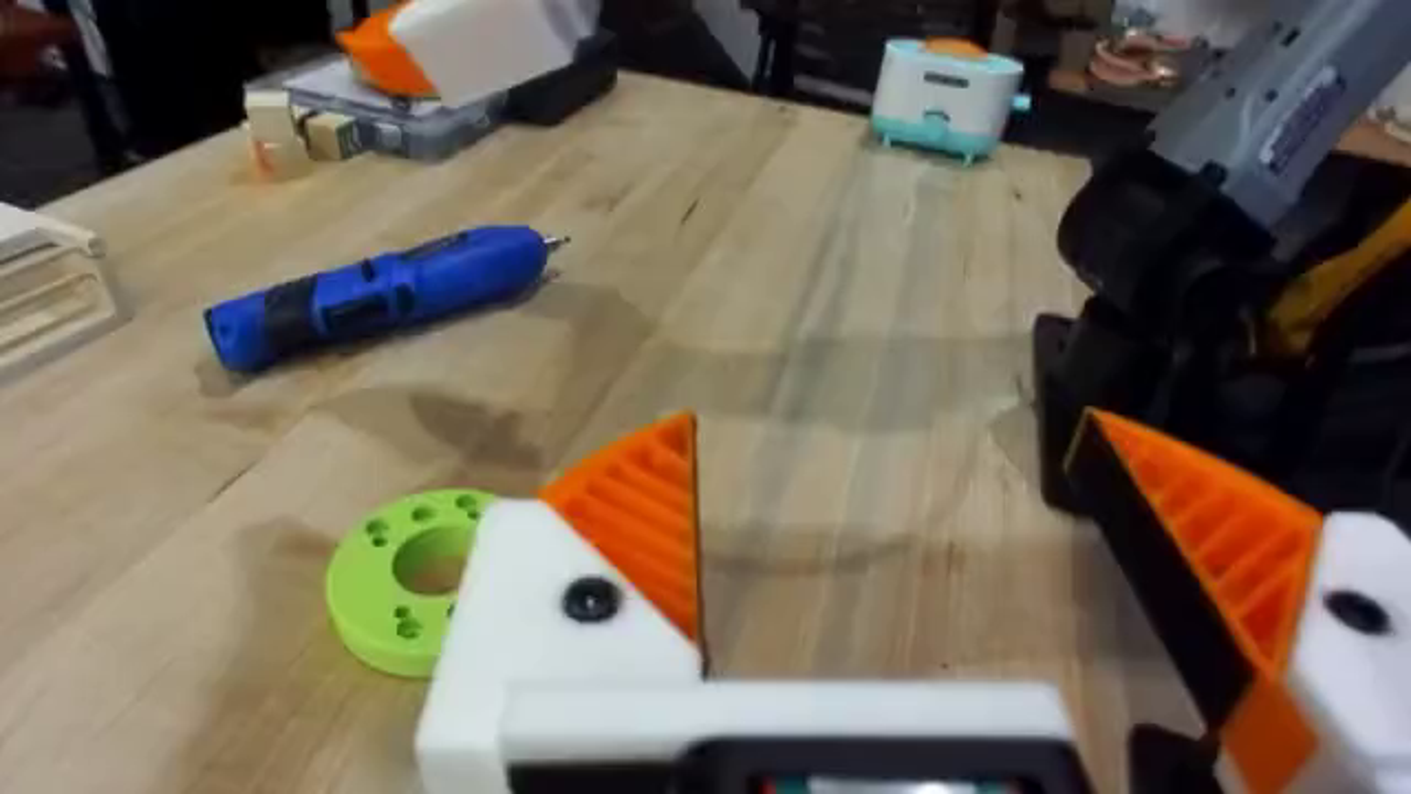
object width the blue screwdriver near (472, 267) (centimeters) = 4.2
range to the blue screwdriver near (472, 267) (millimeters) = 492
